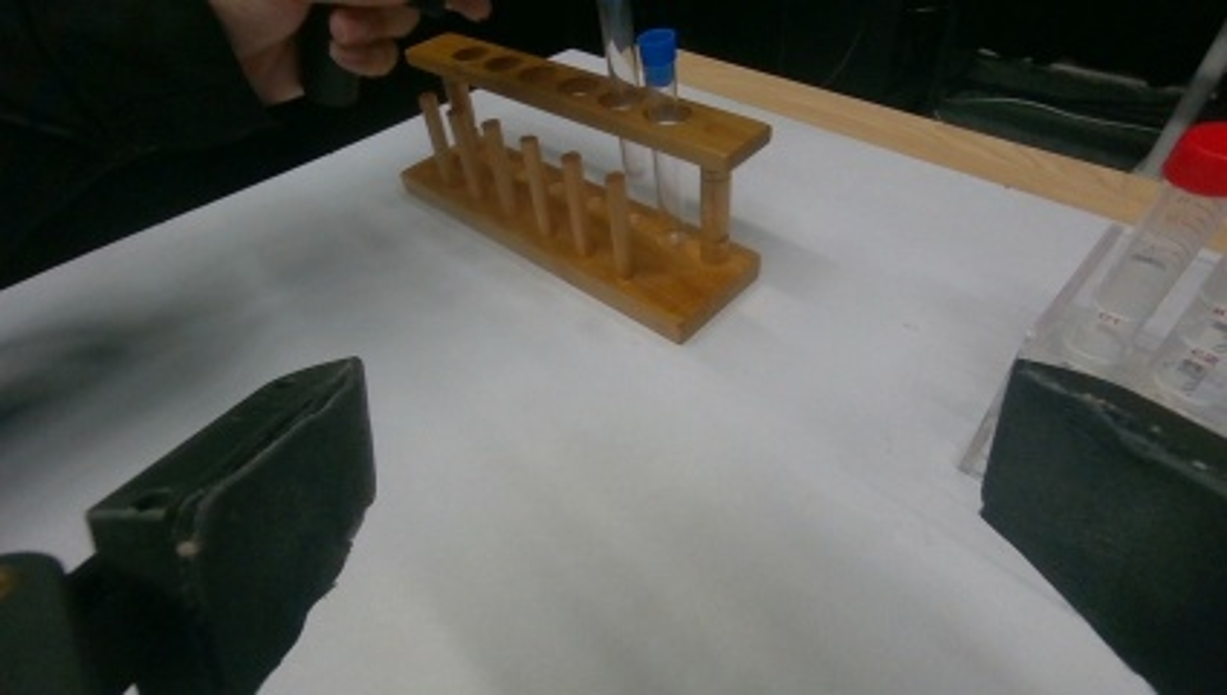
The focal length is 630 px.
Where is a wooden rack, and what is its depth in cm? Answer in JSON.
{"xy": [594, 227], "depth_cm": 35.6}
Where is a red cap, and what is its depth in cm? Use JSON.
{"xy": [1193, 169], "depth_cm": 16.5}
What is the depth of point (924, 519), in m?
0.231
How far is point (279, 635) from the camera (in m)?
0.066
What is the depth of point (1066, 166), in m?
0.424
